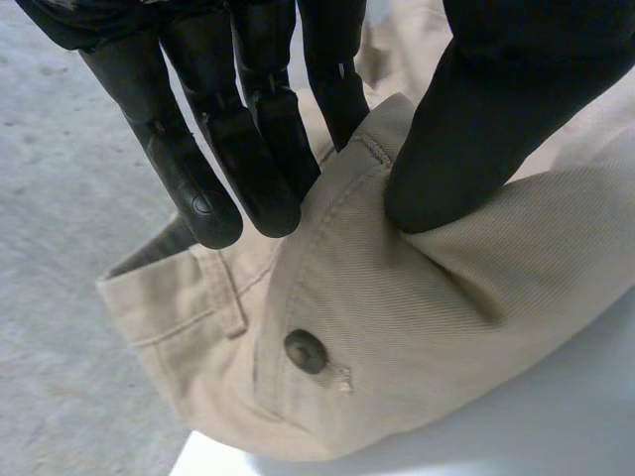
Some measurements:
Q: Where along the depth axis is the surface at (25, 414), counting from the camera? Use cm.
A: 39.3
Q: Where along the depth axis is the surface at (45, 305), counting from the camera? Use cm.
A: 42.9
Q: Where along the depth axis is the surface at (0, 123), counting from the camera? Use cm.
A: 46.5
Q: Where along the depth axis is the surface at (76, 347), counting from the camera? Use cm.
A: 43.1
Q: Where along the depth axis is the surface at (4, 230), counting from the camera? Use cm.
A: 43.3
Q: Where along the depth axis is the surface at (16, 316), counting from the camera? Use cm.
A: 41.4
